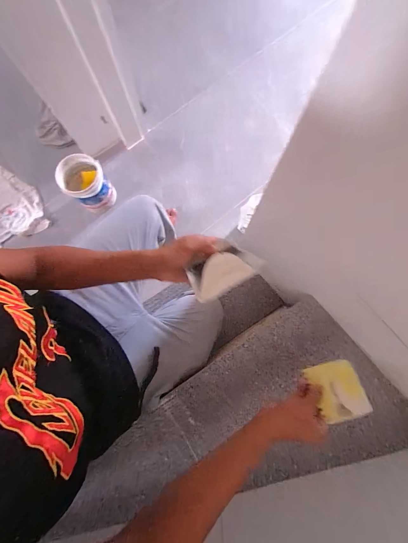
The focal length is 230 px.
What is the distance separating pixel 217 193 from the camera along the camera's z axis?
1.202 metres

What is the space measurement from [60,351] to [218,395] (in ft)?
1.092

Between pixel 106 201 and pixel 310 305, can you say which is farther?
pixel 106 201

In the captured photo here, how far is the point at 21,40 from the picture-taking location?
851mm

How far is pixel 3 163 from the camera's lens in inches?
50.06

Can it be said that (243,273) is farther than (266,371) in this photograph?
No

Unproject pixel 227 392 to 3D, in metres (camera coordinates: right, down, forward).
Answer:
(0.052, 0.269, 0.521)

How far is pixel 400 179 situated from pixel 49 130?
150.6 centimetres

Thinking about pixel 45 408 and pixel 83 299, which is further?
pixel 83 299

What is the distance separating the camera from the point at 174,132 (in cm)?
120.2

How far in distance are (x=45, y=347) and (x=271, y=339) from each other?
1.429 feet

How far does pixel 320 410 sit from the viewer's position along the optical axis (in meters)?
0.383

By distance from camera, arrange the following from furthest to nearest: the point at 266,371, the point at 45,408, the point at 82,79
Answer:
the point at 82,79 > the point at 266,371 > the point at 45,408

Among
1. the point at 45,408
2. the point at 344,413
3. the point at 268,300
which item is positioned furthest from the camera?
the point at 268,300

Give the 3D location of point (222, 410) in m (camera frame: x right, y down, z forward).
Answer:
(0.041, 0.306, 0.515)

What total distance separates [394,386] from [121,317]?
627 mm

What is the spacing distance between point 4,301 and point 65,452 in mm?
193

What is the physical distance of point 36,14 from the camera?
769 mm

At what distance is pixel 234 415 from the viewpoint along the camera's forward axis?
0.512 metres

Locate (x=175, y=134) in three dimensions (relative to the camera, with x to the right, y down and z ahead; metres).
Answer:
(-0.146, -0.704, 1.201)

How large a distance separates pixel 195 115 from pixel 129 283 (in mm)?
1058

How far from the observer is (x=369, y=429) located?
1.638 ft

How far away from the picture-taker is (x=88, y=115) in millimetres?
1076
